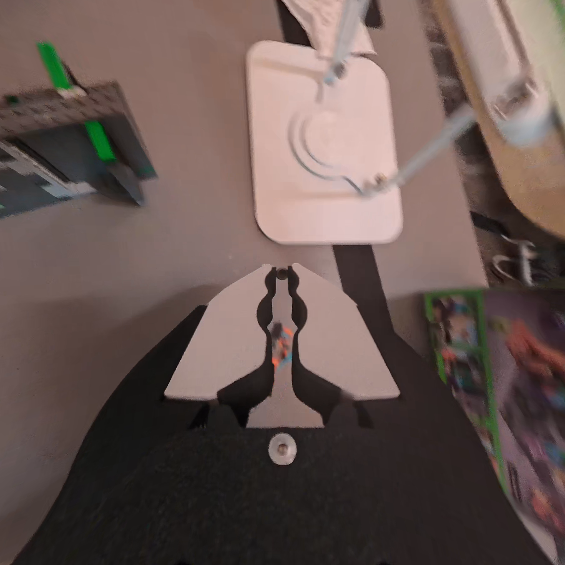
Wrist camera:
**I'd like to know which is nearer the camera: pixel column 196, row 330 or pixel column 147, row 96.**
pixel column 196, row 330

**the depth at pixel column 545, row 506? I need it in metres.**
0.178

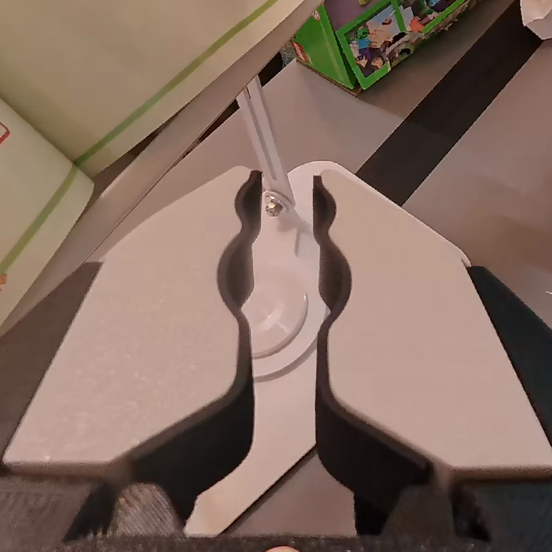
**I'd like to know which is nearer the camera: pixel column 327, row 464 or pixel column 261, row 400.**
pixel column 327, row 464

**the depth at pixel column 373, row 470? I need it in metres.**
0.073

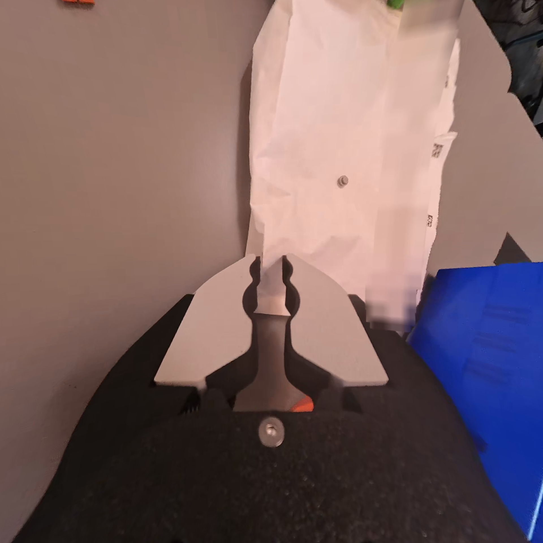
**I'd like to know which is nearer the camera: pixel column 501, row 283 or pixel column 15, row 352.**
pixel column 15, row 352

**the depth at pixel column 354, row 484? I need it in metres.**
0.042

